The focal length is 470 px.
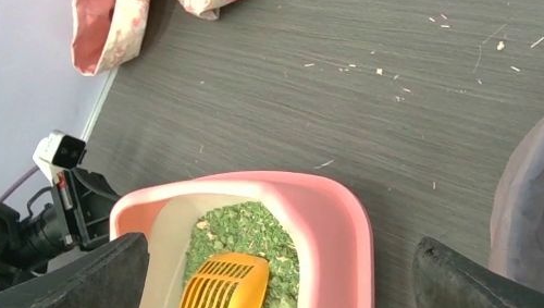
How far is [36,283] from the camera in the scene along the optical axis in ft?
0.324

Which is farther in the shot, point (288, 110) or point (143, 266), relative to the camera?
point (288, 110)

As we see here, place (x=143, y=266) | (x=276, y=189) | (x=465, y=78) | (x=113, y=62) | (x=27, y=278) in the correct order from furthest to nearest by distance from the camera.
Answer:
1. (x=113, y=62)
2. (x=27, y=278)
3. (x=465, y=78)
4. (x=276, y=189)
5. (x=143, y=266)

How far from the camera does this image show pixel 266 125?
591 millimetres

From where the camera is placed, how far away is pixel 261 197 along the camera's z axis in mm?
383

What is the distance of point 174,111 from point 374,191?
331mm

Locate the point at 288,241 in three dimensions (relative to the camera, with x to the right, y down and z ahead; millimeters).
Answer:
(19, 94, 504)

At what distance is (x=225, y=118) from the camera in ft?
2.067

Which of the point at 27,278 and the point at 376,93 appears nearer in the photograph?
the point at 376,93

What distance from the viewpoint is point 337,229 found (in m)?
0.400

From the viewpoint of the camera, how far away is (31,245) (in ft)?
1.857

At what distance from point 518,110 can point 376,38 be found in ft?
0.577

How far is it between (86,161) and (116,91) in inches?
4.84

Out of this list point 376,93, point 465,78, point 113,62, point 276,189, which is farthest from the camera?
point 113,62

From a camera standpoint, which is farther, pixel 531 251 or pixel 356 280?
pixel 356 280

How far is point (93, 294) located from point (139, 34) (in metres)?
0.651

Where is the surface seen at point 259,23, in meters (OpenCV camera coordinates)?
(-0.016, -0.173, 0.641)

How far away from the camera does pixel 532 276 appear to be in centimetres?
18.7

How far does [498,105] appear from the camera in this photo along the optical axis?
0.446 metres

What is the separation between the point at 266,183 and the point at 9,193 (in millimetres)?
606

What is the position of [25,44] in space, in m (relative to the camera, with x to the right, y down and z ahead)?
(-0.386, -0.171, 0.758)

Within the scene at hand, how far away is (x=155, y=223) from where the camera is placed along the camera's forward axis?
51.9 cm

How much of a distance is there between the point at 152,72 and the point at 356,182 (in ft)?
1.277
